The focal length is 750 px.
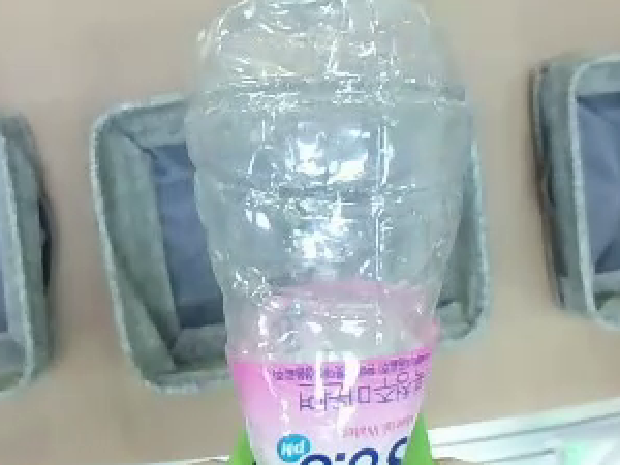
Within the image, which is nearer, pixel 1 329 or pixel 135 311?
pixel 135 311

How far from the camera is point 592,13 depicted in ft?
2.060

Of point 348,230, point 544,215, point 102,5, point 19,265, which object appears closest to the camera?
point 348,230

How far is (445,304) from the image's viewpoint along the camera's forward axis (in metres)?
0.629

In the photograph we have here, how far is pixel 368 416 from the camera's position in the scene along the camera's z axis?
10.7cm

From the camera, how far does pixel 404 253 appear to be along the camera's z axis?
0.351 ft

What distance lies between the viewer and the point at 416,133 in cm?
10.6

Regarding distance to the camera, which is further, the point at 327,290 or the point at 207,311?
the point at 207,311

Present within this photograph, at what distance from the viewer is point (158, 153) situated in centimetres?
60.7

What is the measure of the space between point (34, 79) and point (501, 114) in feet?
1.320

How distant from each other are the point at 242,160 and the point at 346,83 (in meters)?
0.018

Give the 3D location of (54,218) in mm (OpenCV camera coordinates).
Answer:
(-218, -12, 616)

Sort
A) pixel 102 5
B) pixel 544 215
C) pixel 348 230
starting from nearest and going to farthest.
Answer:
pixel 348 230 < pixel 102 5 < pixel 544 215

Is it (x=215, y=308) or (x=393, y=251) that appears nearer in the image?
(x=393, y=251)

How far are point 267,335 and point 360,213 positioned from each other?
2.2 centimetres

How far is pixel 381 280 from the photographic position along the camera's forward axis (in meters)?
0.106

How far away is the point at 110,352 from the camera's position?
0.635 m

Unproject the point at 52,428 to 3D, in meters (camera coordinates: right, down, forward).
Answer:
(-0.233, 0.179, 0.641)

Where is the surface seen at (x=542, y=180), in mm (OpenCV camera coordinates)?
(204, -45, 637)

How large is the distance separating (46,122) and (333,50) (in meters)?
0.552

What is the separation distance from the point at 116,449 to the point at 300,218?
1.981 feet

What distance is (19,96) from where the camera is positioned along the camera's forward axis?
0.601 metres

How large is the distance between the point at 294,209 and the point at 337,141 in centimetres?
1.1
